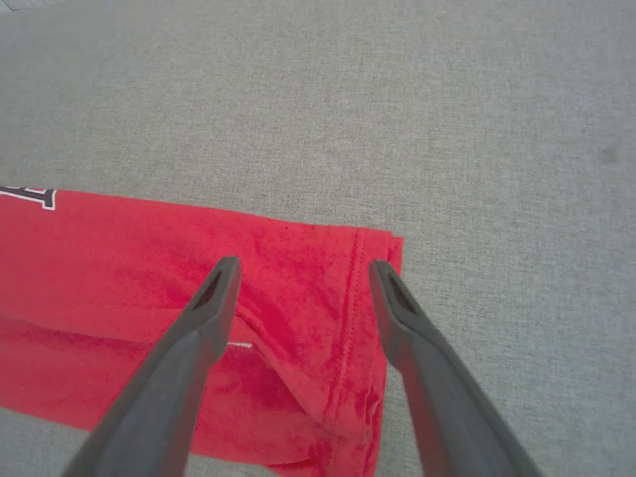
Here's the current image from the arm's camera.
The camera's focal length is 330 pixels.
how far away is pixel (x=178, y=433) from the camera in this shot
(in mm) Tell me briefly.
Looking through the camera, pixel (x=178, y=433) is about 60 mm away.
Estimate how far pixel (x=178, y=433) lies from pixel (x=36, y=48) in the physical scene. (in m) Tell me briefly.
Pixel (x=36, y=48) and pixel (x=178, y=433) sit about 0.430 m from each other.
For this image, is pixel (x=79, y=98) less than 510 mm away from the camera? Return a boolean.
True
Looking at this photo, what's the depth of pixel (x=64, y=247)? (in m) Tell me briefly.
In camera coordinates, pixel (x=64, y=247) has a depth of 0.204 m.
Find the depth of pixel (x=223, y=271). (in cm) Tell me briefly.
From the lens, pixel (x=223, y=271) is about 9.6 cm away.
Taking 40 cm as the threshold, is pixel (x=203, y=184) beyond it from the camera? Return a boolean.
False
